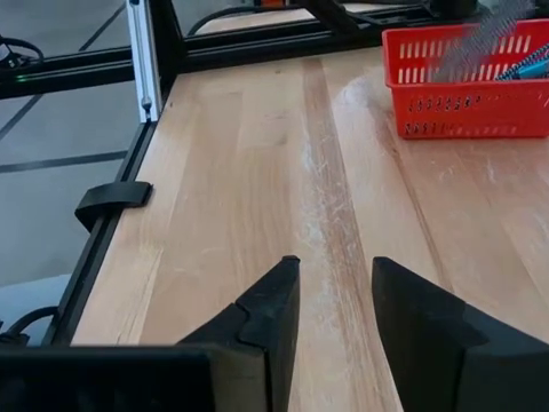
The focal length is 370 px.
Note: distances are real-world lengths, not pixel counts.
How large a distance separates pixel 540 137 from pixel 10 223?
1931mm

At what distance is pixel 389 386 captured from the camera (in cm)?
18.0

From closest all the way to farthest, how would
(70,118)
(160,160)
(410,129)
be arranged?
(410,129), (160,160), (70,118)

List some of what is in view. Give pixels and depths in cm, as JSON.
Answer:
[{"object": "red basket", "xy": [488, 82], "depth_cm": 26.3}]

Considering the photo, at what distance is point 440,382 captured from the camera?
0.063 metres

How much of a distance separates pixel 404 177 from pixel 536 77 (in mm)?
131

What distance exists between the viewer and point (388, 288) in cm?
8.8

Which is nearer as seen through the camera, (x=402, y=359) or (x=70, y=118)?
(x=402, y=359)

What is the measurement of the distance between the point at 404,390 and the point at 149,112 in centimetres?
38.7

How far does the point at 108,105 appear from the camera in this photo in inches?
92.16

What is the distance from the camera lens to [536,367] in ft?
0.131

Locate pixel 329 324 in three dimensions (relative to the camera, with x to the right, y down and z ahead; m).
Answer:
(0.032, 0.067, 0.209)

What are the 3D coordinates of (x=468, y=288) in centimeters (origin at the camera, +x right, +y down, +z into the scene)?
(11.4, 4.9, 20.9)

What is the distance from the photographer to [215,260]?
0.834 feet

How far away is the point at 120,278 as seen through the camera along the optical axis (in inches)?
10.05

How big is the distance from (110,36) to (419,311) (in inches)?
134.46

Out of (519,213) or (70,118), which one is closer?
(519,213)

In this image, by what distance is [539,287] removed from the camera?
203mm
